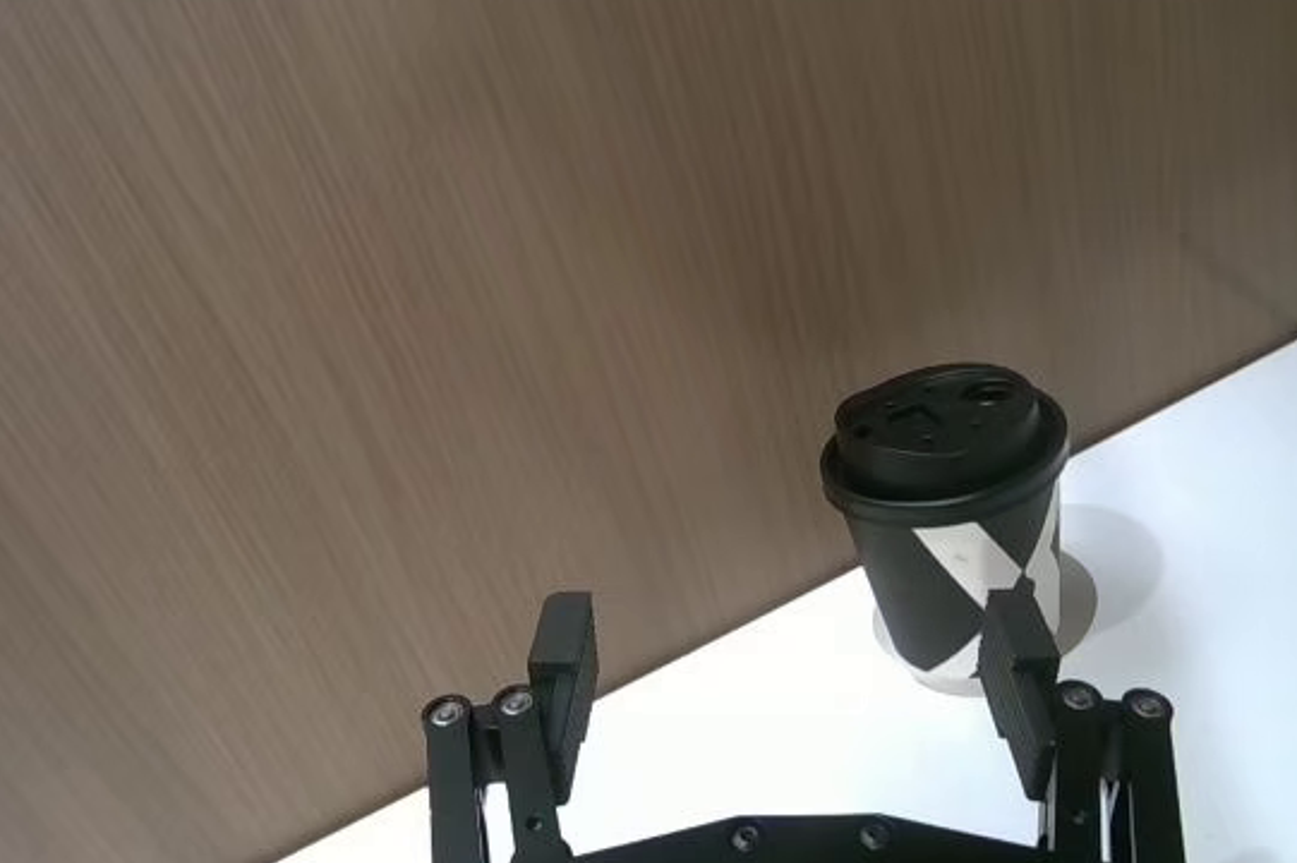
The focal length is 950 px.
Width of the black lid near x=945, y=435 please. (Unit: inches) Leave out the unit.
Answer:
3.4
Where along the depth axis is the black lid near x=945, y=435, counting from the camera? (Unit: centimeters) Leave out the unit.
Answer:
32.0
